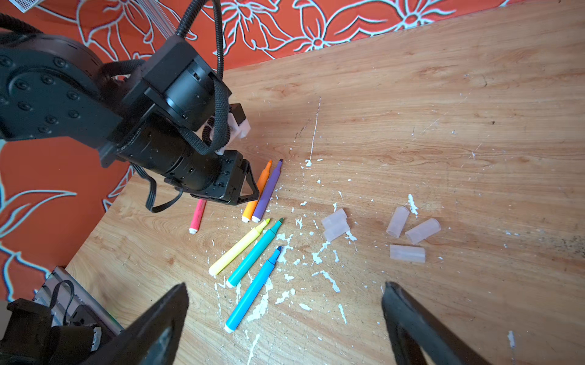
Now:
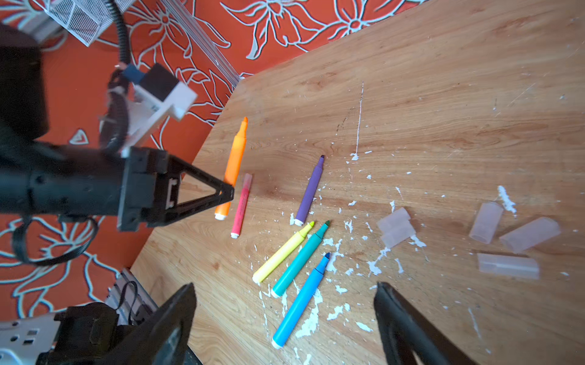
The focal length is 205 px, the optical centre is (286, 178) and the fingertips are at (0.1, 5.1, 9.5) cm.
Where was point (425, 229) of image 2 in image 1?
[357, 226]
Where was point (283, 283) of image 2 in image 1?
[238, 274]
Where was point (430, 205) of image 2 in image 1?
[362, 207]
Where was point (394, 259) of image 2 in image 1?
[332, 250]
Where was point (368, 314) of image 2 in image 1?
[309, 296]
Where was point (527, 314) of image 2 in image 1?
[416, 287]
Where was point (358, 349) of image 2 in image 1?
[299, 325]
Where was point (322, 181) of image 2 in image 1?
[279, 182]
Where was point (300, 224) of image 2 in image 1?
[257, 221]
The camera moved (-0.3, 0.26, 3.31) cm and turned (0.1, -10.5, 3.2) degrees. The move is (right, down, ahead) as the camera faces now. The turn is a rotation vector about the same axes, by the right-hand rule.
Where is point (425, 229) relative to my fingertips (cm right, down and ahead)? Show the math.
Same point in image 1: (357, 226)
Lens distortion: small
With the camera's turn undone = (357, 226) rotated by (-0.1, 10.5, -3.2) degrees = (405, 225)
Shift in x = 405 - 425 = -20 px
Pixels from centre = 405 - 286 = 119 px
Depth = (focal length * move right - pixels from centre * move ahead) / shift = (205 * (-0.3) - 119 * 3.31) / (-20) = (-61.5 - 393.89) / (-20) = -455.39 / (-20) = 22.8 cm
Right of the camera ~ 15.5 cm
Down from the camera ~ 5.3 cm
From the fingertips = (right, down, depth) - fingertips = (15.5, 5.3, 22.8) - (0.1, 5.1, 9.5) = (15.4, 0.2, 13.3) cm
Between the fingers? no
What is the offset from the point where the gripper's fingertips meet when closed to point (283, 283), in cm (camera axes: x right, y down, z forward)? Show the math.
Same point in image 1: (238, 274)
Lens distortion: small
With the camera's turn undone = (238, 274) rotated by (-0.1, 10.5, -3.2) degrees = (282, 274)
Shift in y = 274 - 283 = -9 px, too small to triangulate
Depth ~ 28.2 cm
Right of the camera ~ -0.4 cm
Down from the camera ~ 13.5 cm
From the fingertips = (right, down, depth) - fingertips = (-0.4, 13.5, 28.2) - (0.1, 5.1, 9.5) = (-0.5, 8.4, 18.7) cm
Between the fingers? no
